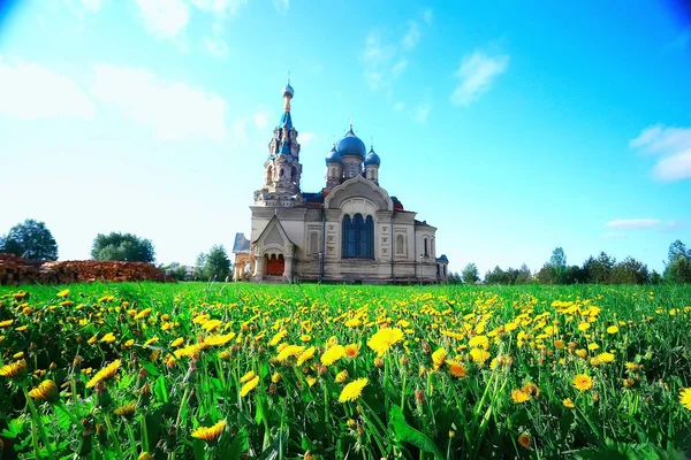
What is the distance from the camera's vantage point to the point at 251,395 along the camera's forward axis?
4.50 feet

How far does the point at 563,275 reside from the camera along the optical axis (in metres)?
26.7

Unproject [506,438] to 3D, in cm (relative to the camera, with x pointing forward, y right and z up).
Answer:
(109, 47, -62)

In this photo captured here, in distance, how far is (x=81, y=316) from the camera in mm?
2898

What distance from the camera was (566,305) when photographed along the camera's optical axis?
8.55ft

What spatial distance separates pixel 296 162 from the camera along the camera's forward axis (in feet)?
108

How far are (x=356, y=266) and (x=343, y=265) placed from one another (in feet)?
3.10

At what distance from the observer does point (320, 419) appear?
119 cm

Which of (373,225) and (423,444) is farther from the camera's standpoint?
(373,225)

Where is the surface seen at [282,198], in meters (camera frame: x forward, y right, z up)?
(30.03, -5.09, 2.57)

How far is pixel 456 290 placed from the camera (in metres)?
6.86

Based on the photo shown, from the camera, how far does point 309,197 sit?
33562 mm

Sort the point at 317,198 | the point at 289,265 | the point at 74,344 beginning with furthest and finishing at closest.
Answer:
the point at 317,198
the point at 289,265
the point at 74,344

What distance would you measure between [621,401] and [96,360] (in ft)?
9.53

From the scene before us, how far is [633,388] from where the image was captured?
3.91ft

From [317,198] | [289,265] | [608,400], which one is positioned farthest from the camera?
[317,198]

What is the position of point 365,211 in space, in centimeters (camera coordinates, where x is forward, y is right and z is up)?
(2848, 155, 146)

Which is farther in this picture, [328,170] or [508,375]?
[328,170]

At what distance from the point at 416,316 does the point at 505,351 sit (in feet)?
4.24

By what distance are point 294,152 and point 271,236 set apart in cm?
1097

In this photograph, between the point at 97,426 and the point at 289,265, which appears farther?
the point at 289,265

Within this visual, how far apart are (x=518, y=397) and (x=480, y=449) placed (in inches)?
7.2

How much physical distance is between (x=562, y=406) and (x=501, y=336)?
409 mm
